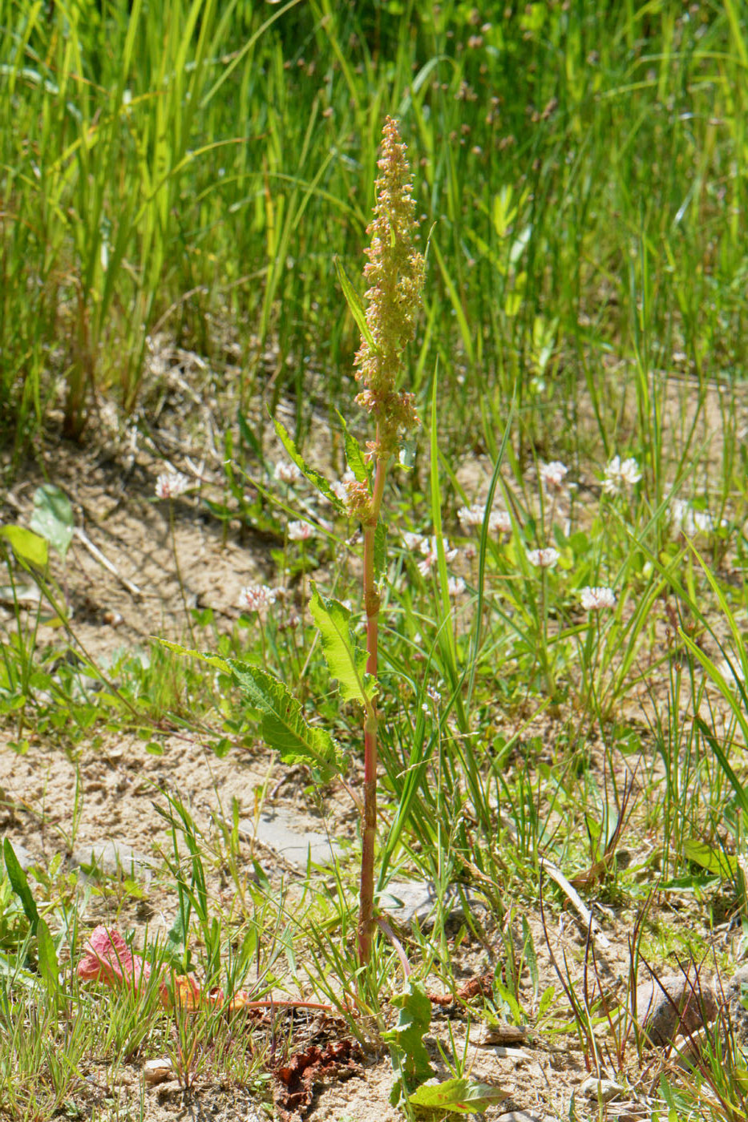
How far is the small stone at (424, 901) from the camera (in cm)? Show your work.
Edge pixels: (378, 906), (485, 905)
Actual size ≈ 5.6 cm
Apparent size = √((485 − 378)² + (906 − 905)²) = 107 px
Focal length ≈ 4230 px
Depth = focal length × actual size ÷ apparent size = 4230 × 5.6 ÷ 107 = 221.4 cm
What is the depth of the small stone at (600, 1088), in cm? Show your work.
Edge pixels: (581, 1085), (624, 1090)
Actual size ≈ 2.1 cm
Apparent size = √((624 − 581)² + (1090 − 1085)²) = 43 px
Depth = focal length × actual size ÷ apparent size = 4230 × 2.1 ÷ 43 = 206.6 cm
